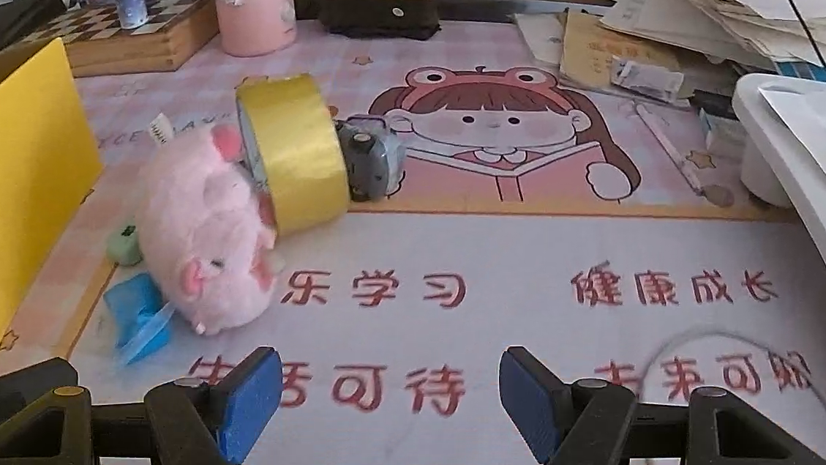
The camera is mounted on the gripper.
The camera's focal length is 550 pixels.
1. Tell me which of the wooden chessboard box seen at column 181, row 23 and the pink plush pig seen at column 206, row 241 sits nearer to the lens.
pink plush pig
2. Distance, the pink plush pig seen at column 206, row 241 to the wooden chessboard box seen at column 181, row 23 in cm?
39.6
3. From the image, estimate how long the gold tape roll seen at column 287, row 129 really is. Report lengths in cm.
8.5
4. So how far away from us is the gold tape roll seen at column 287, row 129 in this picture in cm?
28.1
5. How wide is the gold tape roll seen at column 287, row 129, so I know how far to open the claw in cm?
4.8
